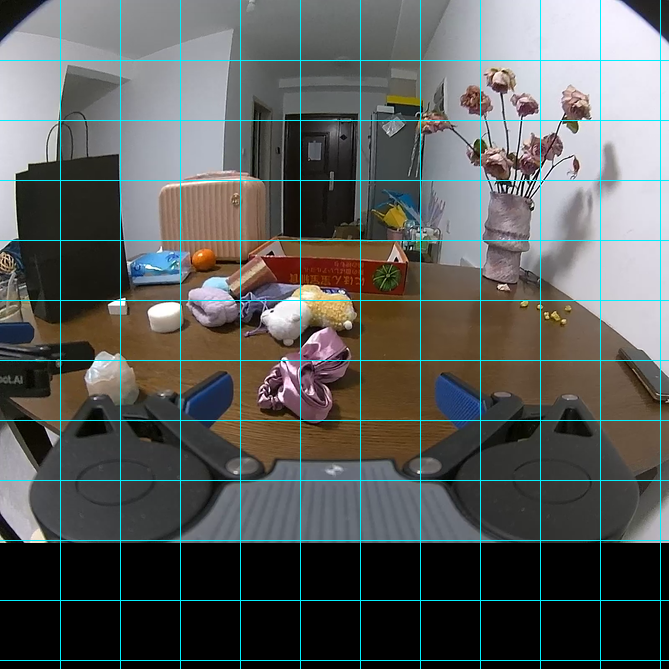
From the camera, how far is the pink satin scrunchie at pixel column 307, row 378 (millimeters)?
290mm
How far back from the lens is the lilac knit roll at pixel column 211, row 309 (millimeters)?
442mm
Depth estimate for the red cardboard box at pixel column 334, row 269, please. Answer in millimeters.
622mm
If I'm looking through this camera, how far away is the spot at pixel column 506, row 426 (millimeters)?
71mm
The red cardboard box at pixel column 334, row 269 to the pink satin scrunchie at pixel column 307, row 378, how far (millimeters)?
360mm
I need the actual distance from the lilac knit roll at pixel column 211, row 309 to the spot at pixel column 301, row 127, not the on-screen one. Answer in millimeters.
4970mm
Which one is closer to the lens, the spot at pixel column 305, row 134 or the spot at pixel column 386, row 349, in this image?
The spot at pixel column 386, row 349
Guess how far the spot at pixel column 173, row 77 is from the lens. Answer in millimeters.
2329mm
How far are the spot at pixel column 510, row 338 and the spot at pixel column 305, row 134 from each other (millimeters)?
4997mm
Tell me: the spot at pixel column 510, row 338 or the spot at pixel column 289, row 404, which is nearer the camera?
The spot at pixel column 289, row 404
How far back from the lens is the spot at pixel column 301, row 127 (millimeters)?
4495mm
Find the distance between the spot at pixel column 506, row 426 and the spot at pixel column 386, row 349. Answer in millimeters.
363mm
